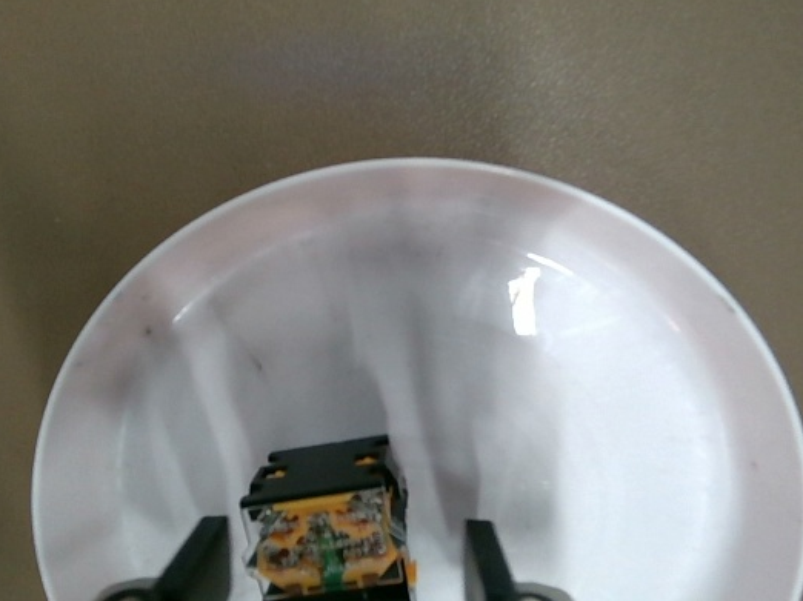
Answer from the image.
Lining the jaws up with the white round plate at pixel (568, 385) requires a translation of 0.054 m to the right and 0.049 m up.
